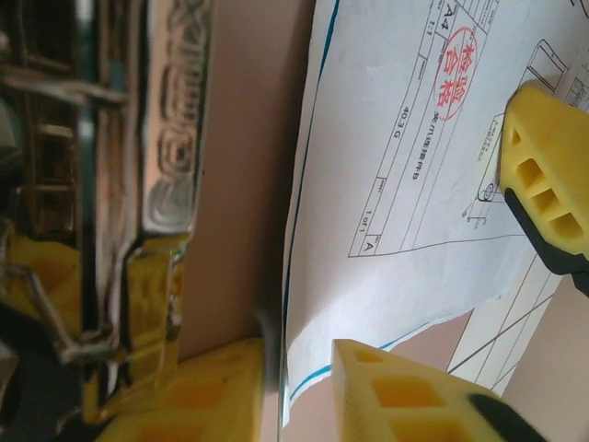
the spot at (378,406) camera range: 0.061 meters.
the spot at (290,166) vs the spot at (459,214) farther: The spot at (459,214).
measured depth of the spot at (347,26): 0.071 meters.
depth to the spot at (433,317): 0.175 meters.
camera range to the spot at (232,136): 0.064 meters.
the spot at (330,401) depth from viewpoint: 0.135 meters.
